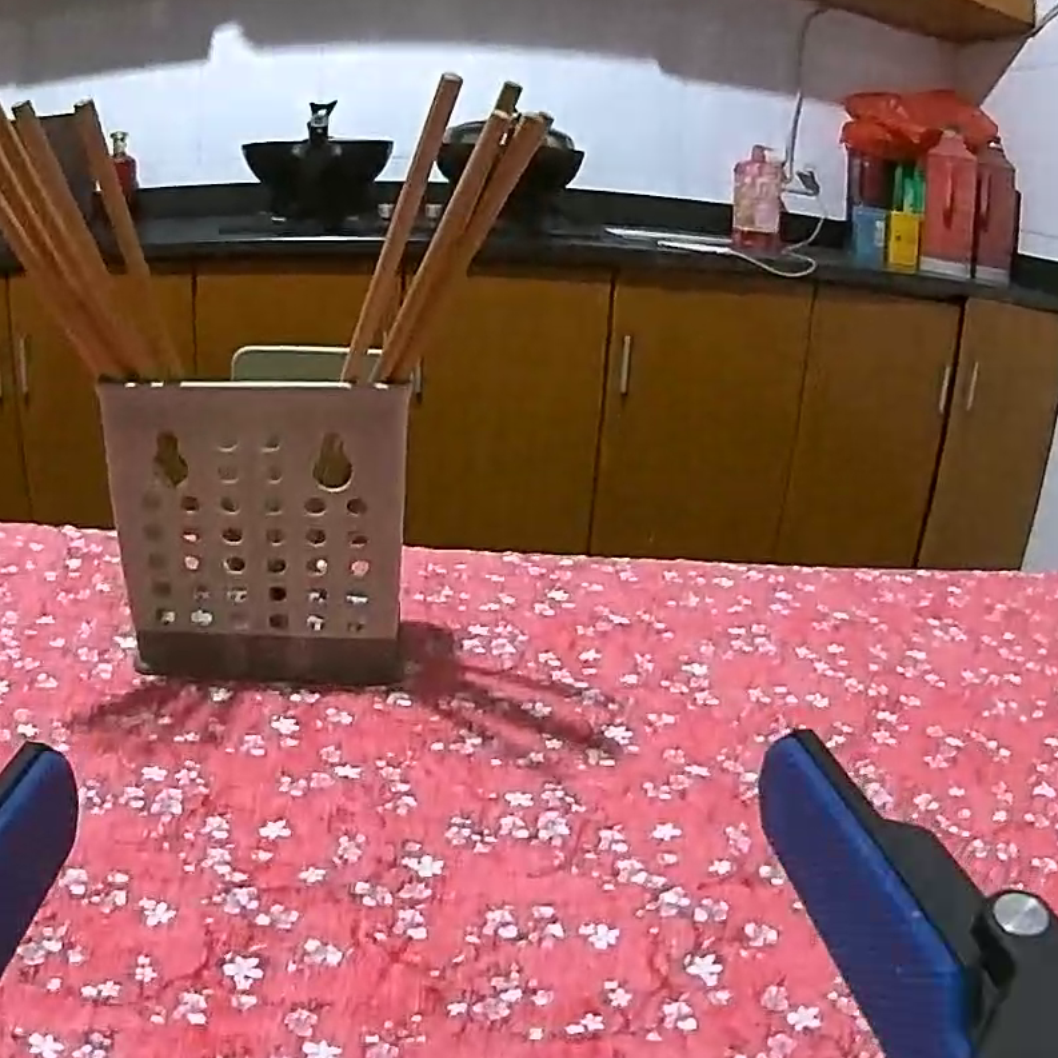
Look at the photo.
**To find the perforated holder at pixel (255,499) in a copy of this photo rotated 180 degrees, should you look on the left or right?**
right

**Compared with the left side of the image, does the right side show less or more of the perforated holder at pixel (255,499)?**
less

